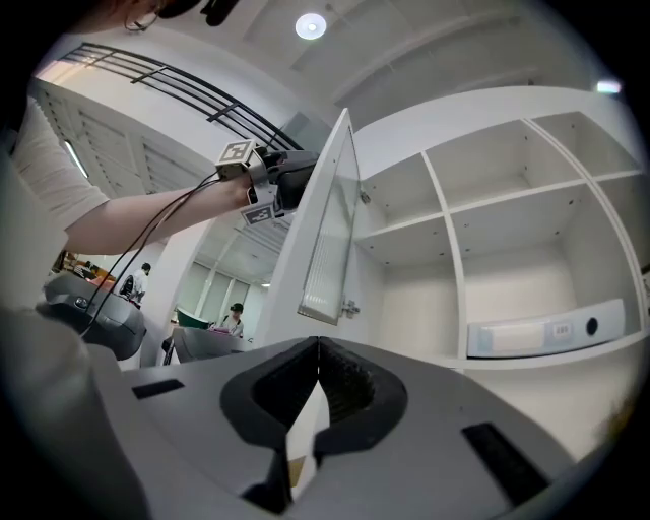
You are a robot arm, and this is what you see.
How far into the scene is the surface at 254,361, counting from the camera?
a) 0.041 metres b) 0.072 metres

b)

In the actual world, the surface at 392,311 is how far from the surface at 258,137?
a) 0.672 metres b) 1.309 metres c) 2.549 metres d) 0.345 metres

c)

From the camera, how far is the surface at 249,242?
a) 2.668 metres b) 11.510 metres c) 5.542 metres

a)

